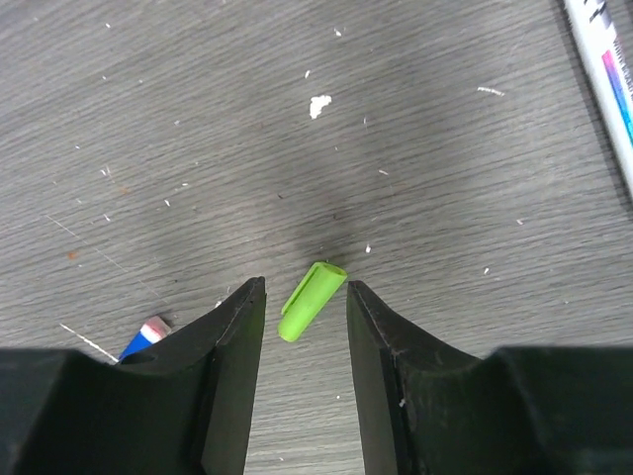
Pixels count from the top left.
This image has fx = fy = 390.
### Find the true width of the lime cap seen at (311, 299). [millimetres]
15 mm

### longest dimension the lime cap seen at (311, 299)
[millimetres]
41 mm

